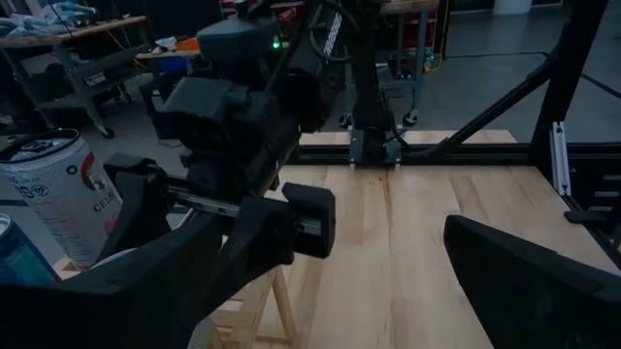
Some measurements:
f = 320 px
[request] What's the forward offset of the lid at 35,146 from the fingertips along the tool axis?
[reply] 14.2 cm ahead.
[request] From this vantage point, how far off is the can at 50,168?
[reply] It's about 22.9 cm away.
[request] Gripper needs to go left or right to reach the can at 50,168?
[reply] left
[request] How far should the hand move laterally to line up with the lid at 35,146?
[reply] Around 23.0 cm to the left.
